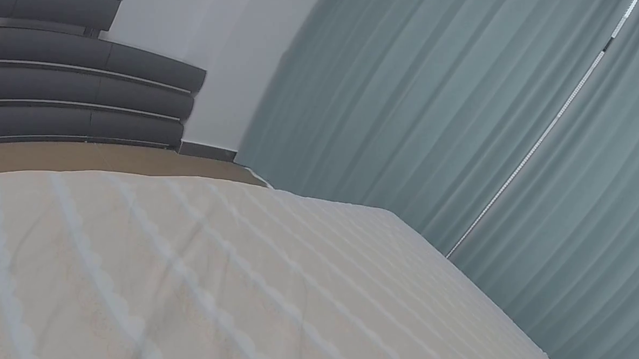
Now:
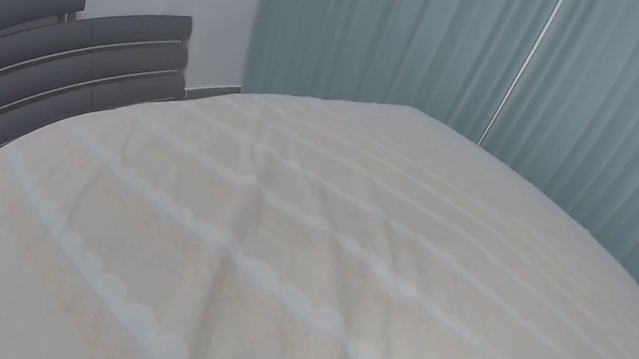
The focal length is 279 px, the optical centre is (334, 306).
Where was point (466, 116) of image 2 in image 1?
[444, 221]
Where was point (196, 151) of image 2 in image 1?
[99, 264]
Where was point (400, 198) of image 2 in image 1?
[334, 355]
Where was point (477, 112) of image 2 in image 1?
[456, 219]
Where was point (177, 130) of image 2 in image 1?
[94, 226]
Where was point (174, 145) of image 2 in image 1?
[79, 250]
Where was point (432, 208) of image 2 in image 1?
out of view
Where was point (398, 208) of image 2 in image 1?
out of view
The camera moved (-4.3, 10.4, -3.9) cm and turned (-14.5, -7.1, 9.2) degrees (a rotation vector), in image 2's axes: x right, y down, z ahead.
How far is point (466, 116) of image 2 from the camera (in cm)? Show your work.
In image 1: (444, 221)
Lens distortion: too large to triangulate
Depth ≈ 111.8 cm
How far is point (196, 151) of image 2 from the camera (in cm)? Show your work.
In image 1: (99, 264)
Lens distortion: too large to triangulate
Depth ≈ 24.7 cm
